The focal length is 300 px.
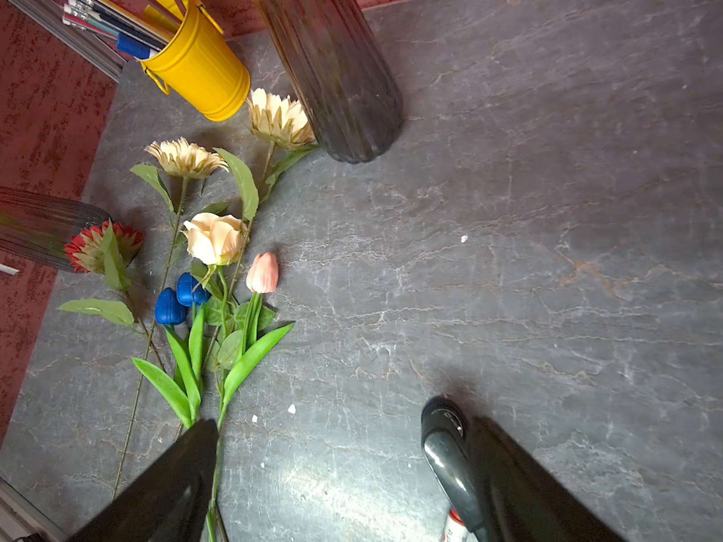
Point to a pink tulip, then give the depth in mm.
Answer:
[263,272], 329 mm

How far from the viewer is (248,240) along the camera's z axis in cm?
37.6

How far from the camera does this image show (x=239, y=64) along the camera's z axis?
41.6 centimetres

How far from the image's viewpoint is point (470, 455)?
101mm

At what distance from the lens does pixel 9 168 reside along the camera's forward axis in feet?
1.526

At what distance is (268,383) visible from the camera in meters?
0.337

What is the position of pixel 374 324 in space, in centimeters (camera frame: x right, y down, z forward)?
(1.2, 5.0, 31.4)

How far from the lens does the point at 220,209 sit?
0.403 metres

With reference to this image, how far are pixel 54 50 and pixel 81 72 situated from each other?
1.77 inches

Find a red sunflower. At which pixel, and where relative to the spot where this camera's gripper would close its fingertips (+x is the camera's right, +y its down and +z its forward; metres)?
(93, 247), offset (-0.363, -0.079, 0.295)

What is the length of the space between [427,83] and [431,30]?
0.065 m

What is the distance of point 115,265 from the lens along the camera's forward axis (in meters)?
0.373

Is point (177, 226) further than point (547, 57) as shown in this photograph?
Yes

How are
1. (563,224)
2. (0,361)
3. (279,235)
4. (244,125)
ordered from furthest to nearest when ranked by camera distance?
(0,361) → (244,125) → (279,235) → (563,224)

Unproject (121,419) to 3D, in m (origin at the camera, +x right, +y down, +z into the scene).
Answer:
(-0.325, 0.187, 0.391)

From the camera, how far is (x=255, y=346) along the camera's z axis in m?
0.327

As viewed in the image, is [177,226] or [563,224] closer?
[563,224]

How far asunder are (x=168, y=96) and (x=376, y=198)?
430 millimetres
